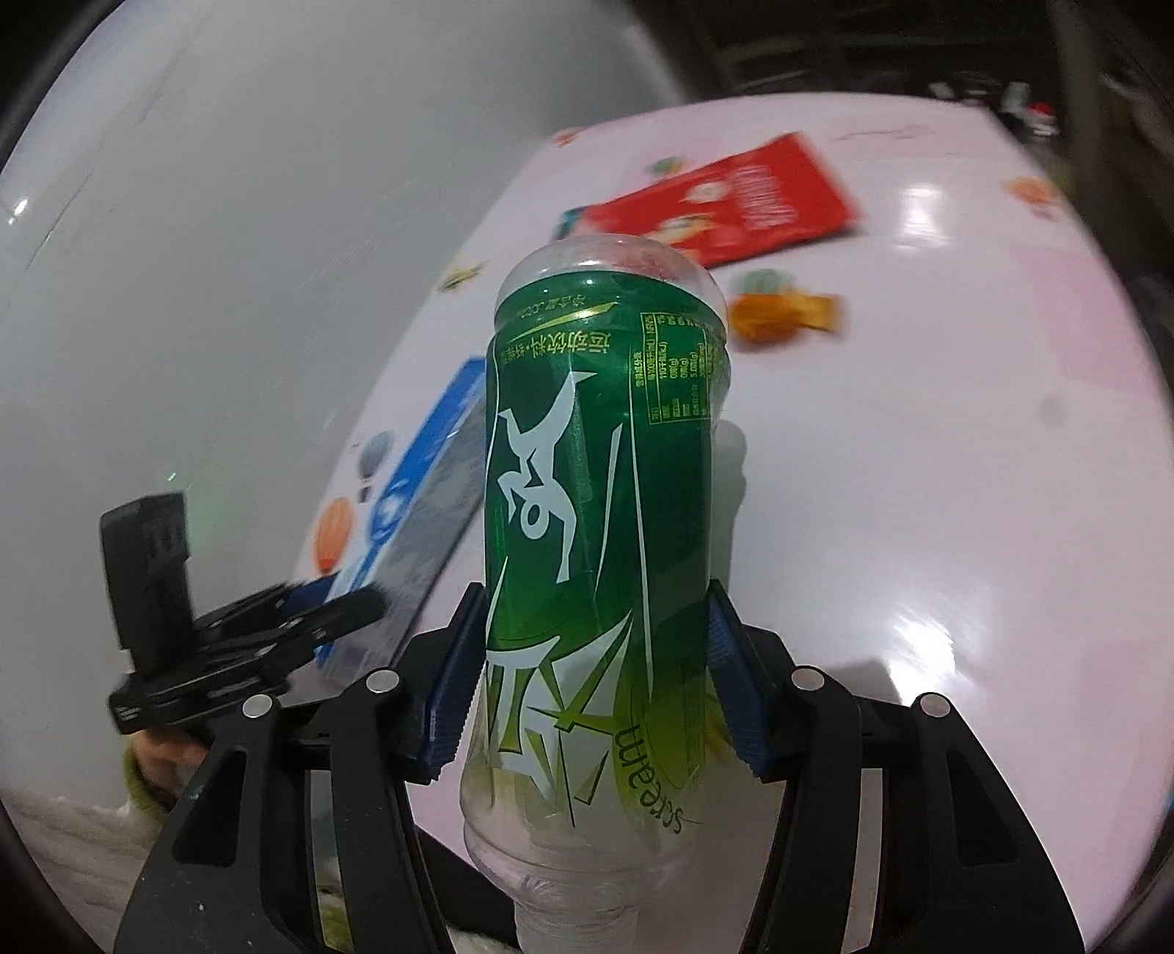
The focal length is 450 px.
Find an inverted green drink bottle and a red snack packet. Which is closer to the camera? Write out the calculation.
Inverted green drink bottle: at (599, 529), depth ≈ 8.9 cm
Red snack packet: at (723, 202), depth ≈ 24.8 cm
Compare the depths: 8.9 < 24.8
Closer to the camera: inverted green drink bottle
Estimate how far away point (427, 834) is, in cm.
15.0
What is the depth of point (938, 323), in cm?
14.5
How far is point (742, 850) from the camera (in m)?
0.101
